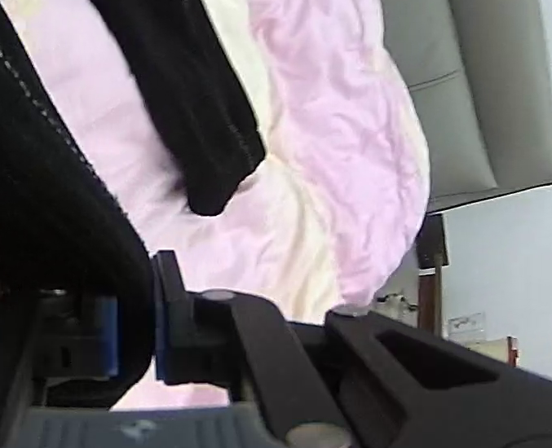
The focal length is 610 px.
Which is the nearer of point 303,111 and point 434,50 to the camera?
point 303,111

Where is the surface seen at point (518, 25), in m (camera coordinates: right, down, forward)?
(0.554, -0.408, 1.224)

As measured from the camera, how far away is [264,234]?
619mm

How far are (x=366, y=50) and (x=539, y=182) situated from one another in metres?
0.699

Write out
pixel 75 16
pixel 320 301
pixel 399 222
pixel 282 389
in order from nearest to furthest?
pixel 282 389
pixel 75 16
pixel 320 301
pixel 399 222

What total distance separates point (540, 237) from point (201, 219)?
1265 mm

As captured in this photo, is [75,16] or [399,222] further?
[399,222]

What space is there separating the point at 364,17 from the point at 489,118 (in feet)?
1.696

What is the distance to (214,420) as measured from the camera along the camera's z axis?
0.065 m

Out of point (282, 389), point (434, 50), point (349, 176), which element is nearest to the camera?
point (282, 389)

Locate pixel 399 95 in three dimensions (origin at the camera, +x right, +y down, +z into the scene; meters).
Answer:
(0.227, -0.221, 1.061)

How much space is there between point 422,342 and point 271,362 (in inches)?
0.97

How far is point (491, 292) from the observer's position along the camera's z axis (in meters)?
1.589

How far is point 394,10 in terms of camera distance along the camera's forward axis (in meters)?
1.171

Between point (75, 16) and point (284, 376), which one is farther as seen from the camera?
point (75, 16)

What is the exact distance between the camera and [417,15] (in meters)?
1.186

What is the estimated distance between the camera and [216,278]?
0.511 m

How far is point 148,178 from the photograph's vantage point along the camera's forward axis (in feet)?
1.396

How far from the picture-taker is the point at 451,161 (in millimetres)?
1331

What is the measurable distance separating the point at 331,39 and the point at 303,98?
0.106 metres

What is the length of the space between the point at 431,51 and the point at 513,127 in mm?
280

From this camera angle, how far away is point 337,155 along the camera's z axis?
87.8cm

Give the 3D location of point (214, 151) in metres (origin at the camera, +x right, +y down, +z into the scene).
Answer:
(-0.052, -0.061, 0.510)
